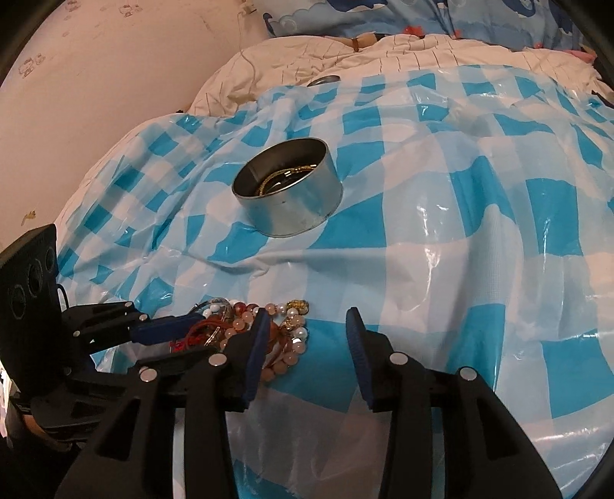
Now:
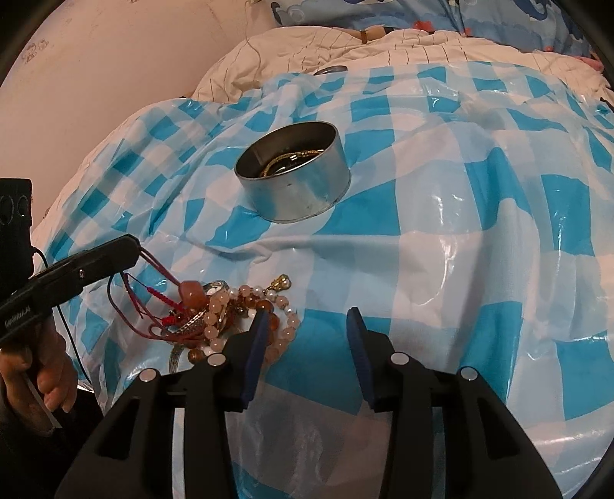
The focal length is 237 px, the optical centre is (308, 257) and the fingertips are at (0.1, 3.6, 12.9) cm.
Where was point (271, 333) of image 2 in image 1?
[271, 342]
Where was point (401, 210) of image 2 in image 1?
[388, 223]
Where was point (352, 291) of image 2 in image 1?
[344, 301]
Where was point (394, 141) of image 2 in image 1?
[384, 153]
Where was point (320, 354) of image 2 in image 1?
[316, 360]
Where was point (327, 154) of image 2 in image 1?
[319, 170]
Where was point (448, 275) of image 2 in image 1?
[433, 282]
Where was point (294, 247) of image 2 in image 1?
[289, 261]
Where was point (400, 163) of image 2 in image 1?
[389, 175]
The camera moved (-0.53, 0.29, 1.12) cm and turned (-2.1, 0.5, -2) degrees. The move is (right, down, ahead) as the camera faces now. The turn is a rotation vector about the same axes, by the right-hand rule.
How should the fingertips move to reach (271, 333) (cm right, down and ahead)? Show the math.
Match in image 1: (271, 342)
Lens distortion: small
Corrected for the turn = (271, 342) rotated by (2.1, -0.5, 2) degrees = (267, 331)
Parallax in x = 267 − 271 = -4 px, too small to triangulate
Estimated depth ≈ 13.8 cm
Right of the camera ≈ -2.2 cm
Down from the camera ≈ 4.6 cm
From the fingertips = (right, down, depth) − fingertips = (-2.2, 4.6, 13.8) − (0.1, 3.6, 12.9) = (-2.3, 1.0, 0.9) cm
Would closing now pinch that exact spot? maybe
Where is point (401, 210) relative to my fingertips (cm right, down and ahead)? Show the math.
Match in image 1: (388, 223)
Lens distortion: too large to triangulate
Estimated depth ≈ 13.6 cm
Right of the camera ≈ 5.8 cm
Down from the camera ≈ -2.9 cm
From the fingertips = (right, down, depth) − fingertips = (5.8, -2.9, 13.6) − (0.1, 3.6, 12.9) = (5.7, -6.5, 0.7) cm
Would closing now pinch that exact spot? no
